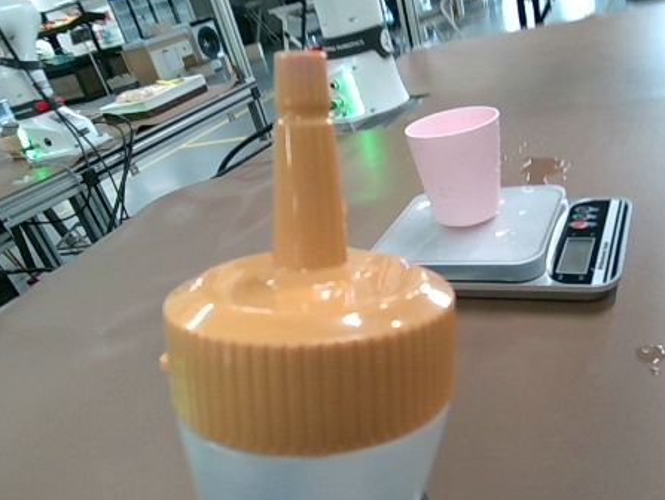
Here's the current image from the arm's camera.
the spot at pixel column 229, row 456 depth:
0.082 m
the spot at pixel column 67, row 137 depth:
1.584 m
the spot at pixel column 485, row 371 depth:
0.369 m
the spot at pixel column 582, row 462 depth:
0.285 m
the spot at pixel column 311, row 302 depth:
0.087 m
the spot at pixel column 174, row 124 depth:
1.768 m
